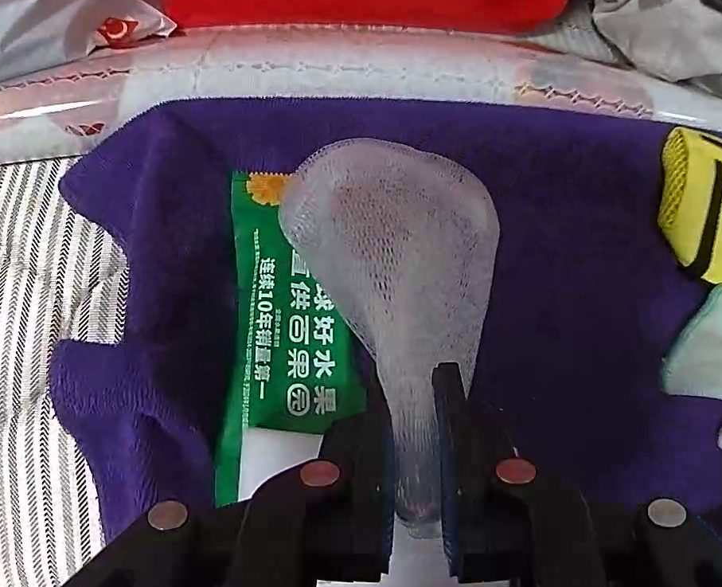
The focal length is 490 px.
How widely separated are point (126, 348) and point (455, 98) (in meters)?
0.150

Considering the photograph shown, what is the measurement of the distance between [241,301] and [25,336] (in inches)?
3.77

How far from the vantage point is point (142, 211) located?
0.147 meters

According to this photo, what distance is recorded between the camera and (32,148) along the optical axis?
0.168m

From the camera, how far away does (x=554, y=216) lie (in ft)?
0.670

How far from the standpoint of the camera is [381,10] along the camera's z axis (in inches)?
8.72

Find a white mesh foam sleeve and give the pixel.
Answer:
(397, 250)

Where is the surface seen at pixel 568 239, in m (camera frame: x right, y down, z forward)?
(0.092, -0.023, 0.203)

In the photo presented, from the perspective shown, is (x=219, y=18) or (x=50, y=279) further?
(x=219, y=18)

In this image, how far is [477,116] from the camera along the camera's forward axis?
0.603ft

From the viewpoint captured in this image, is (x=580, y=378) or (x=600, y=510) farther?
(x=580, y=378)

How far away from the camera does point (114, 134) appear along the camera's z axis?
159mm

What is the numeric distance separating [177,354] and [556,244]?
15.8 centimetres

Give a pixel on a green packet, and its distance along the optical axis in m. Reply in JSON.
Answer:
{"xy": [278, 338], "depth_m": 0.163}

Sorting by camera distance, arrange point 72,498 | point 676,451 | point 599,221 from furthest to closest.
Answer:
1. point 599,221
2. point 676,451
3. point 72,498

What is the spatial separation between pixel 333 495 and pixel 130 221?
12.8cm

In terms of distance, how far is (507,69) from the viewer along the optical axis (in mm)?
191

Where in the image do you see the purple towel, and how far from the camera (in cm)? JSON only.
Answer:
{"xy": [580, 258], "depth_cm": 20.0}

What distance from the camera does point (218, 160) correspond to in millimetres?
174

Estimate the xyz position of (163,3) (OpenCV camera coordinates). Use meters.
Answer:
(-0.109, -0.148, 0.210)
